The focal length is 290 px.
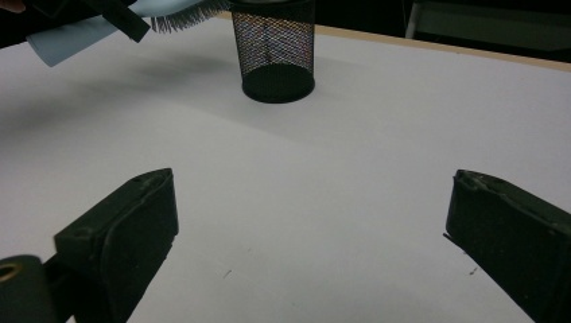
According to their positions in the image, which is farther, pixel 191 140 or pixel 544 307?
pixel 191 140

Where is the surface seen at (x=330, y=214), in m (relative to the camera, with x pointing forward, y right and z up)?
(0.203, 0.032, -0.038)

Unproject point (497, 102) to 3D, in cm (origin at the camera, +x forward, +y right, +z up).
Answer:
(29.6, 21.7, 5.9)

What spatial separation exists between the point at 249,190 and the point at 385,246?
10.2 centimetres

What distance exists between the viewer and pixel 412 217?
199mm

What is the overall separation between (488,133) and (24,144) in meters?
0.426

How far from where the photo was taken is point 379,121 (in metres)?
0.279

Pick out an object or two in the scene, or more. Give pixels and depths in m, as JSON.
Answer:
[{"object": "cup", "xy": [272, 46], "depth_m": 0.269}, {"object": "brush", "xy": [66, 37], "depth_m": 0.281}]

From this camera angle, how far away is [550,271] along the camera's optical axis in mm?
62

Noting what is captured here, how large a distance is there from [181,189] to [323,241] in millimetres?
115

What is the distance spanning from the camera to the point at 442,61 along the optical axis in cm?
36.8

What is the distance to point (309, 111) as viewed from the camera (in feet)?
0.974

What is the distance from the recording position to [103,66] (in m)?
0.392

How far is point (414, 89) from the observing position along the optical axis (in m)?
0.320

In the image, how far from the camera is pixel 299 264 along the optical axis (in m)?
0.177

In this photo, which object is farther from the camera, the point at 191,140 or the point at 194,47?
the point at 194,47

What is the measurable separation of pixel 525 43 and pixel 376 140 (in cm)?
158.6

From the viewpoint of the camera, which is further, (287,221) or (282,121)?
(282,121)
